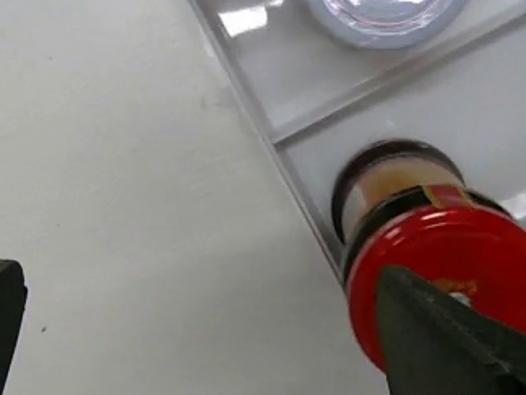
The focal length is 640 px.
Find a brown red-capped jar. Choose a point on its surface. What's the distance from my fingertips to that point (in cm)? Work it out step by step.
Where the fingertips would meet: at (195, 277), depth ~ 14.9 cm
Brown red-capped jar: at (405, 208), depth ~ 21.2 cm
Ahead = object depth - fingertip depth = 21.2 - 14.9 = 6.3 cm
Right of the fingertips ~ 6.7 cm
Down from the fingertips ~ -1.6 cm
Straight-line distance = sqrt(ahead**2 + right**2 + down**2) = sqrt(6.3**2 + 6.7**2 + (-1.6)**2) = 9.3 cm
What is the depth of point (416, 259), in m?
0.20
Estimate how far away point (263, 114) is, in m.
0.33
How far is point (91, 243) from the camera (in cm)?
37.1
